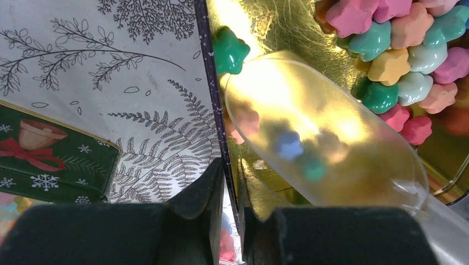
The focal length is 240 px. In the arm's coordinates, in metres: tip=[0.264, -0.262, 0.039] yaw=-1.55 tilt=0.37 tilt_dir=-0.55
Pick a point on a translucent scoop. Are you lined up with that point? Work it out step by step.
Translucent scoop: pixel (357, 168)
Spot straight below the gripper: (226, 145)
Gap right in the picture ~ 0.082 m
Gap up in the picture ~ -0.007 m
Picture right, in the arm's axes = (cos(yaw), sin(yaw)) = (cos(-1.55), sin(-1.55)) = (0.021, -1.000)
Picture up, in the arm's axes = (-sin(yaw), cos(yaw)) = (1.000, 0.021)
Move = gap right * picture right + gap up * picture up = 0.082 * (0.021, -1.000) + (-0.007) * (1.000, 0.021) = (-0.005, -0.082) m
New position = tip + move = (0.264, -0.262) + (-0.005, -0.082) = (0.259, -0.344) m
Length of the move = sqrt((-0.005)**2 + (-0.082)**2) = 0.082 m
Lined up (within 0.02 m)? 0.082 >= 0.02, so no
